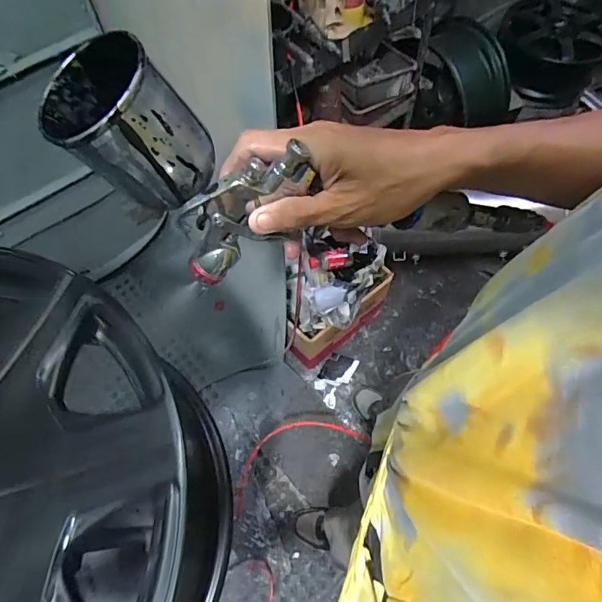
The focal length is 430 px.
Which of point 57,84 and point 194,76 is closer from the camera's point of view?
point 57,84

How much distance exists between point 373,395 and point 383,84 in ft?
3.128

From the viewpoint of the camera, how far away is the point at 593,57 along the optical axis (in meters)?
2.097

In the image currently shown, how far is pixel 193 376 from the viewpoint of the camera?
1428 mm

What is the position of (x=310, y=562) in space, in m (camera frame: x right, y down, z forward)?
(0.026, 0.740, 1.193)

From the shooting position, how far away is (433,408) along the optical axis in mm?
351

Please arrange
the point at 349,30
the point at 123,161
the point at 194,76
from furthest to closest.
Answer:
1. the point at 349,30
2. the point at 194,76
3. the point at 123,161

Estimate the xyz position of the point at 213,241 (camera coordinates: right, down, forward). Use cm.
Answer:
(-6.2, -4.2, 30.6)

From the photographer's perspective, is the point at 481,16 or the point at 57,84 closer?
the point at 57,84

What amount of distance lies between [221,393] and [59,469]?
1050 mm

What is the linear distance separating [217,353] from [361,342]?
50.5cm

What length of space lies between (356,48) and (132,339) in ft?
3.315

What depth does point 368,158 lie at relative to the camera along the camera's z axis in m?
0.271

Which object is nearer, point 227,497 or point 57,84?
point 57,84

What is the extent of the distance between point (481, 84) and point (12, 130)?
1612 millimetres

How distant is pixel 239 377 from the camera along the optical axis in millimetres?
1421

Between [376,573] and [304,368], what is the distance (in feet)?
3.407

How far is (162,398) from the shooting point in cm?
37.9

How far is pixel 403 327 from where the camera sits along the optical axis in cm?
154.9

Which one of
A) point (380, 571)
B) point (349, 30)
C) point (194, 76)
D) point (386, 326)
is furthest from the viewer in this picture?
point (386, 326)

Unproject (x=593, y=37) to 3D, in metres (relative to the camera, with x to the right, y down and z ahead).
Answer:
(1.399, -1.260, 2.098)

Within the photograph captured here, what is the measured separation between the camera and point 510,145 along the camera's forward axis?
0.971ft

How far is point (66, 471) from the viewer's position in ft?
1.217
